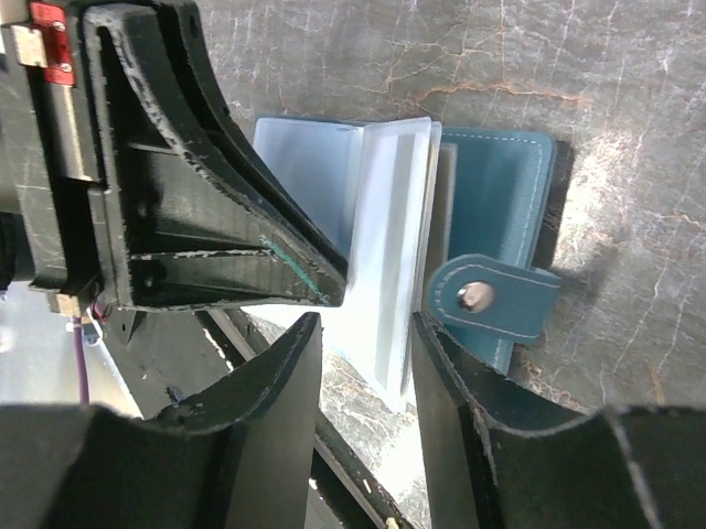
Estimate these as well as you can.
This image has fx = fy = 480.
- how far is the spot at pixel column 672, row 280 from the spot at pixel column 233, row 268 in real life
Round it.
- About 14 cm
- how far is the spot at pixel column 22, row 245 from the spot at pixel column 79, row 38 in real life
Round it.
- About 29 cm
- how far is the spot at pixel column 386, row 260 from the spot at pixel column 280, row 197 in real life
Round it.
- About 5 cm
